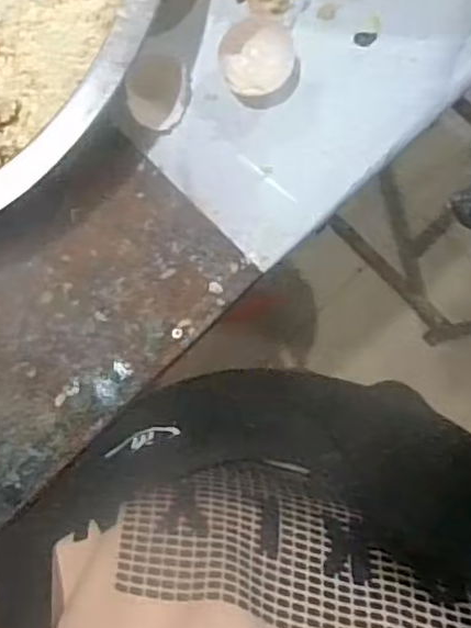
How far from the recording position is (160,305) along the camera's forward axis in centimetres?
40.2

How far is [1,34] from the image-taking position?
0.358 m

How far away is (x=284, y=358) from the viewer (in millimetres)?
1326

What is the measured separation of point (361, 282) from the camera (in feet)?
4.209

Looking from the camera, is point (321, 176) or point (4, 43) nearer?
point (4, 43)

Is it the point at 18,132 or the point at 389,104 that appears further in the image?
the point at 389,104

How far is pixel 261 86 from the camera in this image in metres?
0.395

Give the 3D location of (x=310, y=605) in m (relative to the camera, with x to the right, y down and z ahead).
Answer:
(0.022, 0.090, 0.224)

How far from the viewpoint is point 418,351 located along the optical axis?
1245 mm

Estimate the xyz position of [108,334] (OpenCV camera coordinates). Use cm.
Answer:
(-7.4, 1.2, 40.0)

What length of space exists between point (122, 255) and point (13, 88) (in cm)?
11.1

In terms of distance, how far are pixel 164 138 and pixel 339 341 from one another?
3.106 ft

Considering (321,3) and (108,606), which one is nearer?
(108,606)

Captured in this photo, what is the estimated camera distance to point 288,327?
1.318m

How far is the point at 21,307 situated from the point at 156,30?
18.2 centimetres

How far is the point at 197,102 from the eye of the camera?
0.412 metres

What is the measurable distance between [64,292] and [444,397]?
3.099 feet

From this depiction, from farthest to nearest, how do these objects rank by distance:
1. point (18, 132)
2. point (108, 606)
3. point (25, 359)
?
point (25, 359) → point (18, 132) → point (108, 606)

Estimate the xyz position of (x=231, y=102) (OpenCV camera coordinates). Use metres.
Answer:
(-0.003, -0.124, 0.413)

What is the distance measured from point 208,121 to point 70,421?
0.192 metres

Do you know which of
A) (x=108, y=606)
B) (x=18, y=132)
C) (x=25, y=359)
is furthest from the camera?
(x=25, y=359)

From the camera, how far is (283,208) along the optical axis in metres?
0.407
